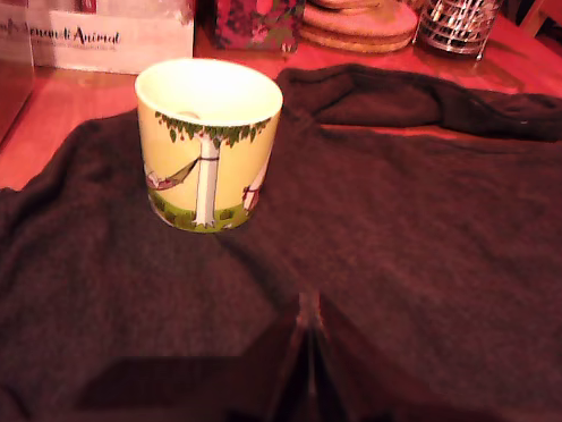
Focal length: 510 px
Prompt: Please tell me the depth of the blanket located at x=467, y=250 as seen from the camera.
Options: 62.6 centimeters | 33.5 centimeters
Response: 33.5 centimeters

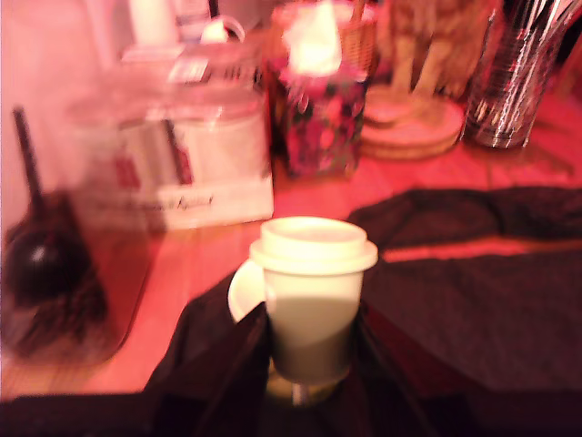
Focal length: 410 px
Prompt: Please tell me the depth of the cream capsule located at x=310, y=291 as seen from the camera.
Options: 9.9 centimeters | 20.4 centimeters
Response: 9.9 centimeters

